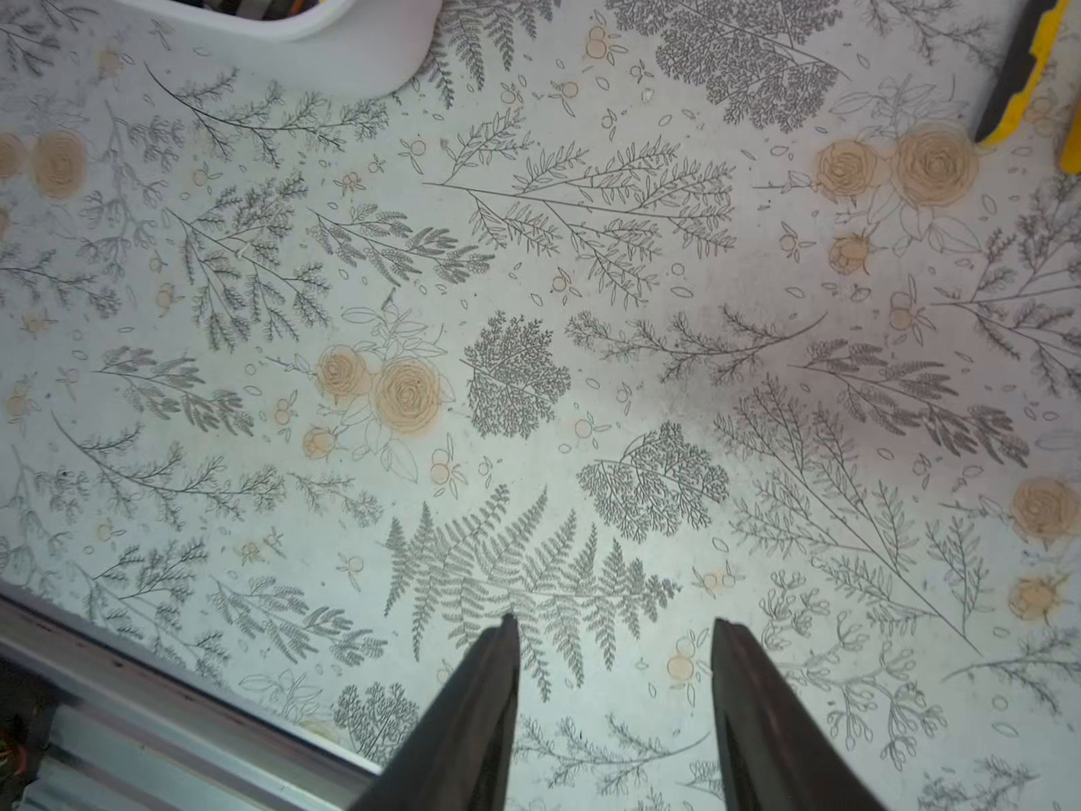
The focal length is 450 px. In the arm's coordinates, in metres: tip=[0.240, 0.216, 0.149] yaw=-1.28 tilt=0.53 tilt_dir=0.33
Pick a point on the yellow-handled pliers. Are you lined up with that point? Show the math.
Yellow-handled pliers: at (999, 116)
Spot straight below the gripper: (617, 522)
Offset right in the picture ≈ 0.183 m
Offset up in the picture ≈ 0.186 m
Picture right, in the arm's axes = (cos(yaw), sin(yaw)) = (cos(-1.28), sin(-1.28)) = (0.287, -0.958)
Picture up, in the arm's axes = (-sin(yaw), cos(yaw)) = (0.958, 0.287)
Move = offset right × picture right + offset up × picture up = 0.183 × (0.287, -0.958) + 0.186 × (0.958, 0.287) = (0.231, -0.122) m
New position = tip + move = (0.240, 0.216) + (0.231, -0.122) = (0.471, 0.094) m
Length of the move = √(0.231² + (-0.122)²) = 0.261 m
Lined up (within 0.02 m)? 0.261 ≥ 0.02, so no
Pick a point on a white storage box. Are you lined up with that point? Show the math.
White storage box: at (346, 48)
Spot straight below the gripper: (617, 522)
Offset right in the picture ≈ -0.133 m
Offset up in the picture ≈ 0.215 m
Picture right, in the arm's axes = (cos(yaw), sin(yaw)) = (cos(-1.28), sin(-1.28)) = (0.287, -0.958)
Picture up, in the arm's axes = (-sin(yaw), cos(yaw)) = (0.958, 0.287)
Move = offset right × picture right + offset up × picture up = -0.133 × (0.287, -0.958) + 0.215 × (0.958, 0.287) = (0.168, 0.189) m
New position = tip + move = (0.240, 0.216) + (0.168, 0.189) = (0.408, 0.405) m
Length of the move = √(0.168² + 0.189²) = 0.253 m
Lined up (within 0.02 m)? 0.253 ≥ 0.02, so no
